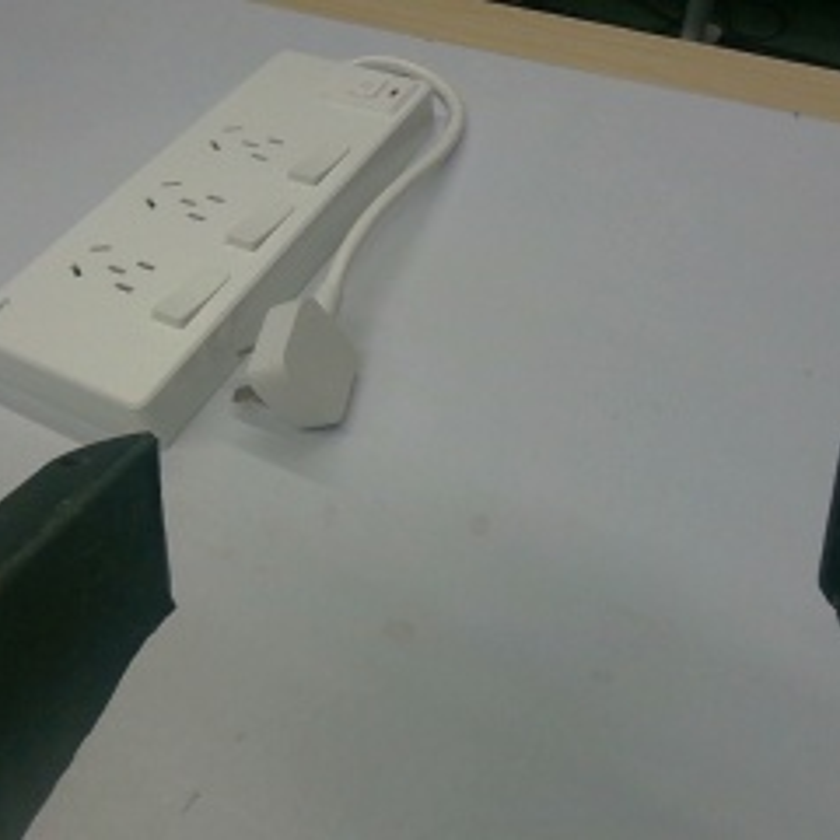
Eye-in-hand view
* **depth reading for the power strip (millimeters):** 265
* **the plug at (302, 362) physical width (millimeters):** 36
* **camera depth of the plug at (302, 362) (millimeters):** 247
